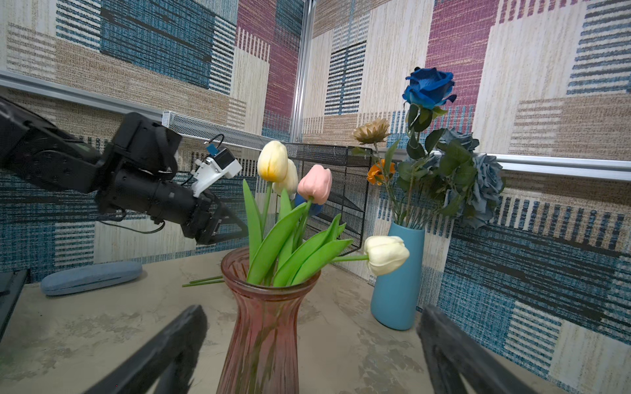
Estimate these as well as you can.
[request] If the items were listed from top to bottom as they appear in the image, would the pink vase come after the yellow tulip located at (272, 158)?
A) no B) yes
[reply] B
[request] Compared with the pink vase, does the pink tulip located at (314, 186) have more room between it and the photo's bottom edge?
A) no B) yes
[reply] B
